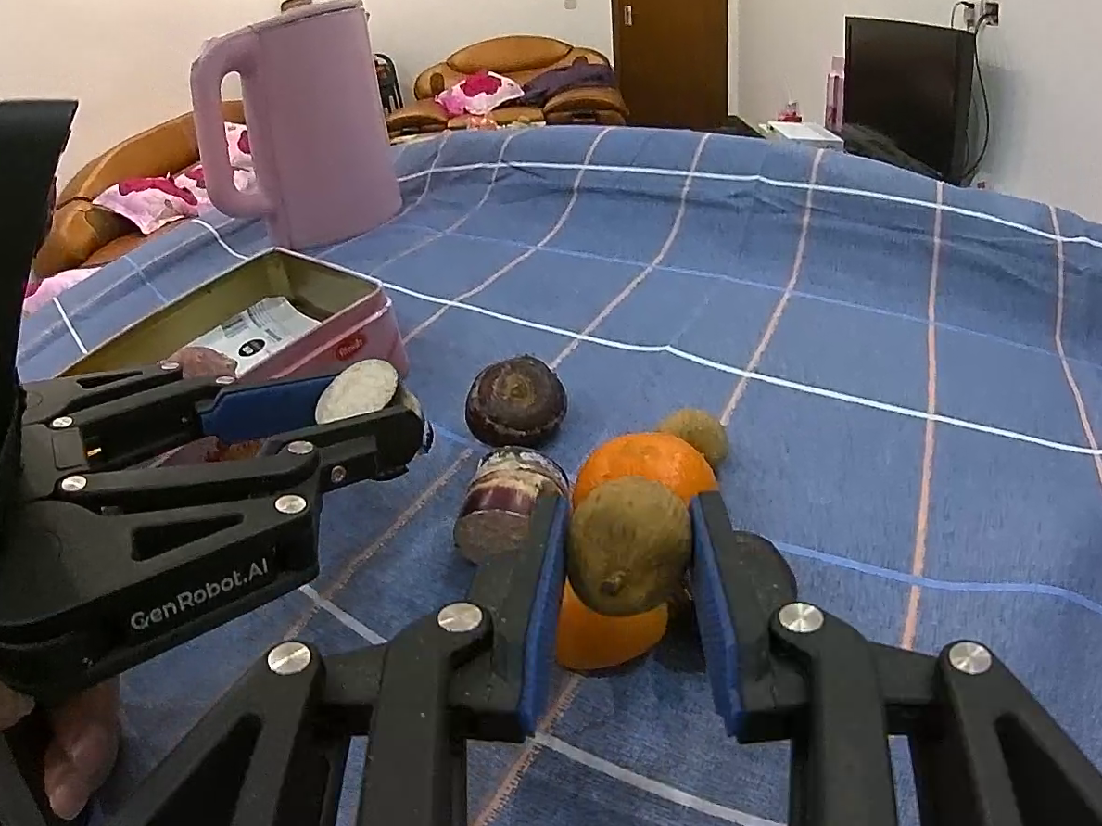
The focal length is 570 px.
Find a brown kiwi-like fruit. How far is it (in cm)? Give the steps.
Position in the image: (515, 398)
Endpoints: (466, 400), (566, 400)
Span in pixels = 566 - 466 = 100 px
Actual span: about 4.0 cm
Distance = focal length * actual span / span in pixels = 570 * 4.0 / 100 = 22.8 cm
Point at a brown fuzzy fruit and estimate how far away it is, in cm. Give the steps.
Position in the image: (696, 427)
Endpoints: (671, 413), (728, 452)
Span in pixels = sqrt((728 - 671)^2 + (452 - 413)^2) = 69 px
Actual span: about 2.5 cm
Distance = focal length * actual span / span in pixels = 570 * 2.5 / 69 = 20.7 cm
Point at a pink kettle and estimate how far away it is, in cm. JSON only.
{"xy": [310, 88], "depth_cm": 38.2}
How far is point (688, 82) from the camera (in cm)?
399.7
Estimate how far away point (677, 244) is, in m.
0.378
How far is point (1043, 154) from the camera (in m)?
1.070
